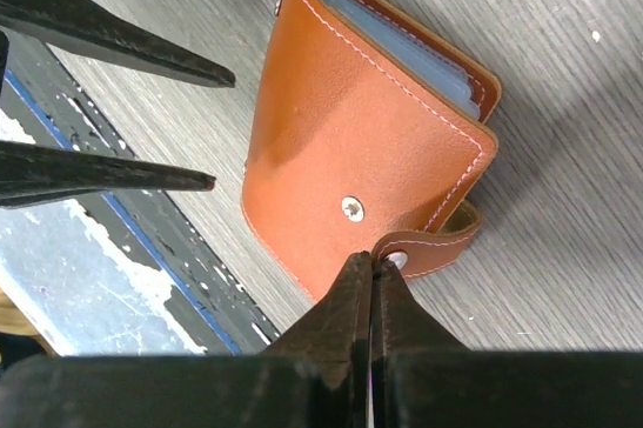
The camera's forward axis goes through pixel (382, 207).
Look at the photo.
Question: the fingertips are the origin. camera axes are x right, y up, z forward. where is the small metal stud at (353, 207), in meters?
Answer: (-0.006, 0.018, 0.005)

